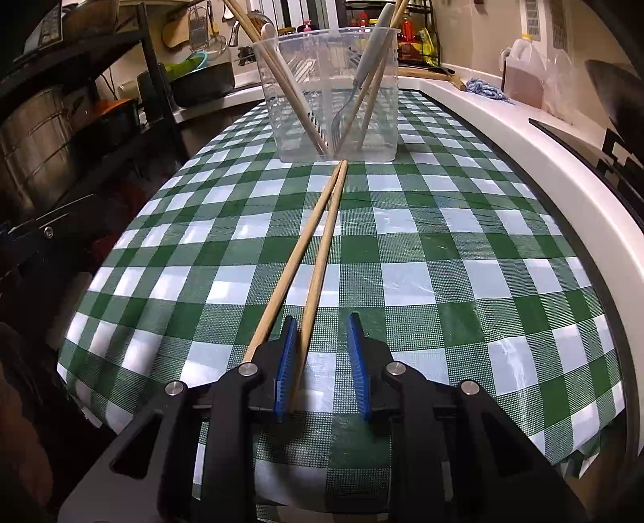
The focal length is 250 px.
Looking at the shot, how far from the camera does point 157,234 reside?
21.5 cm

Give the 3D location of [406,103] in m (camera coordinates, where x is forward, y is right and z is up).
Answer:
(0.463, 0.196, 0.371)

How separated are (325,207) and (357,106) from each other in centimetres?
12.2

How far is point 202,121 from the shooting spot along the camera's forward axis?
26.22 inches

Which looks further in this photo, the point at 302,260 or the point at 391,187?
the point at 391,187

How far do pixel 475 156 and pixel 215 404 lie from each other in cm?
35.5

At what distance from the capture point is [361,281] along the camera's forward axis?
150mm

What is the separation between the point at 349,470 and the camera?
0.258 ft

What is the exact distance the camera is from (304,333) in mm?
128

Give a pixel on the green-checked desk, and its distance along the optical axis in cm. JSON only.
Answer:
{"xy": [443, 250], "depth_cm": 15.8}

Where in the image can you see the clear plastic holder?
(334, 89)

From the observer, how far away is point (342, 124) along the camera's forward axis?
23.5cm

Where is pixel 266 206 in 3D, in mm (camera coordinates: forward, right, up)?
(216, -51, 52)

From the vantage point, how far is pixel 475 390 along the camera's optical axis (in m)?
0.062

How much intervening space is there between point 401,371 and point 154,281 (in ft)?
0.630

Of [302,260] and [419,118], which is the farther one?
[419,118]

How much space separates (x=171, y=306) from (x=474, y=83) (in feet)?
2.269

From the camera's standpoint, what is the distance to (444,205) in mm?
190

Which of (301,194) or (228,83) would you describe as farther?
(228,83)
